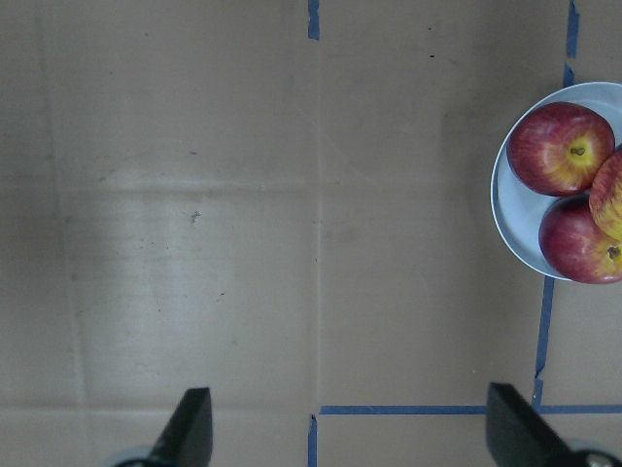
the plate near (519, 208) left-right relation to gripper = right
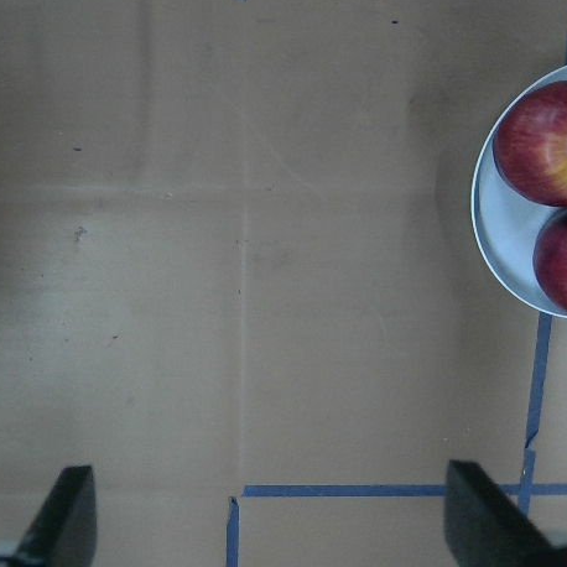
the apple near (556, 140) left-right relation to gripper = right
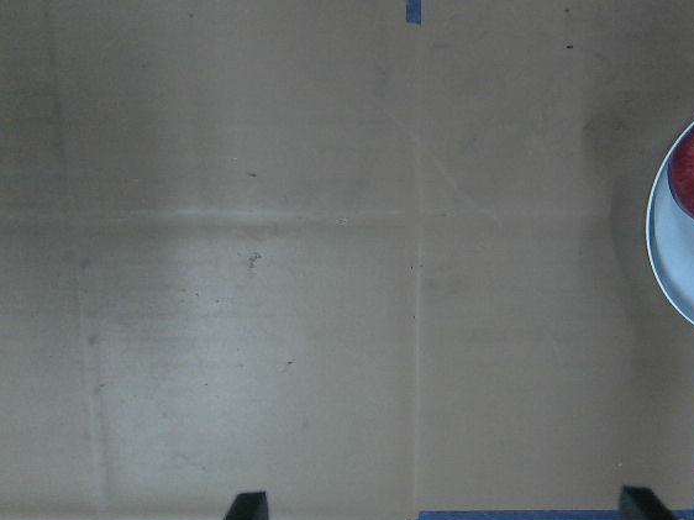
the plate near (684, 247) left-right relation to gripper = right
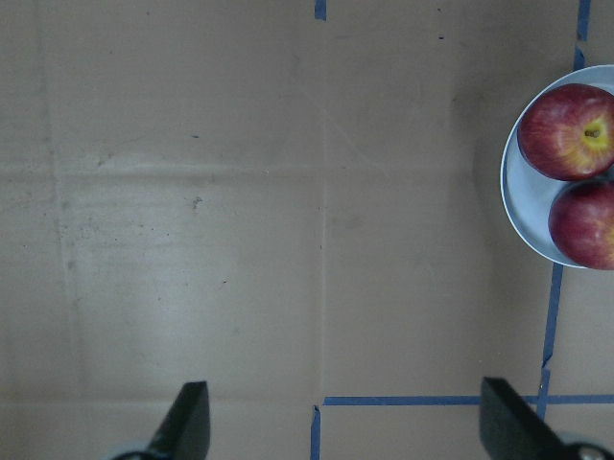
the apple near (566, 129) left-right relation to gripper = right
